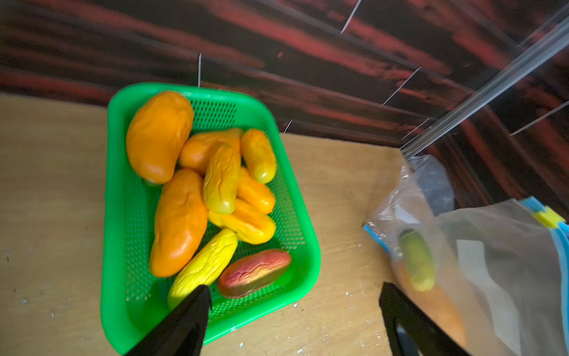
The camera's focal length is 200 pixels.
Along the camera's viewing axis, the green basket at 118,216 is 23.5 cm out.
Compared with the jaws, the green basket at 118,216 is off to the left.
